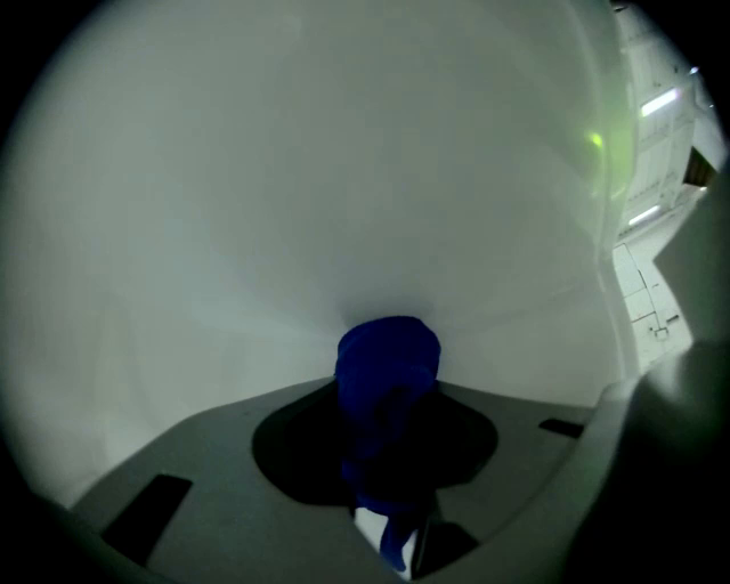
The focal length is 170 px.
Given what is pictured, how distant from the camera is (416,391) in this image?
0.07 m

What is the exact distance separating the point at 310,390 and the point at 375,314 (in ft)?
0.16

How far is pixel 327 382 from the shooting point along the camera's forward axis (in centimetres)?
8.3

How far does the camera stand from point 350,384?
0.08 m

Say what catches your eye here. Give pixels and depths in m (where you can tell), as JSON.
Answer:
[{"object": "blue cloth", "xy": [387, 361], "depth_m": 0.077}, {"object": "white inner wall", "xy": [342, 172]}]

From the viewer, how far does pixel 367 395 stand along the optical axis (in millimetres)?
74

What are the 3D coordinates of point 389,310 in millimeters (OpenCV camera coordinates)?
(12, 11, 88)

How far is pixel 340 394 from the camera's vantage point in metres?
0.08

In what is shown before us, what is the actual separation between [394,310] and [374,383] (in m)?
0.04

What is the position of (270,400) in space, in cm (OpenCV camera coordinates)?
(-4.2, 4.9, 6.3)

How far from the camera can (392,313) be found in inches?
3.50

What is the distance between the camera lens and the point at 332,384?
81 millimetres

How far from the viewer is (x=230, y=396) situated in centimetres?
8.8
